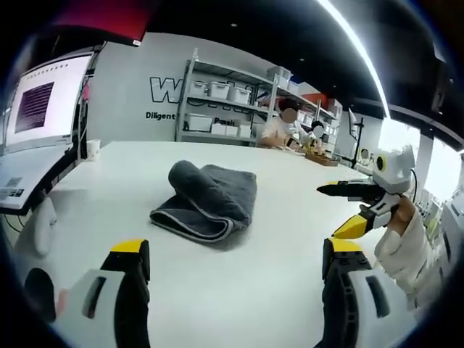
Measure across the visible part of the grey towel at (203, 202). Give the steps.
True size ~ 18.0 cm
Endpoints: (172, 196), (251, 212)
Size in the image = sqrt((251 - 172)**2 + (212 - 196)**2) = 81 px
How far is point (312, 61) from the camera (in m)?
2.607
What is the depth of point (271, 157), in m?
1.061
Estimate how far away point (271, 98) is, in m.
2.388
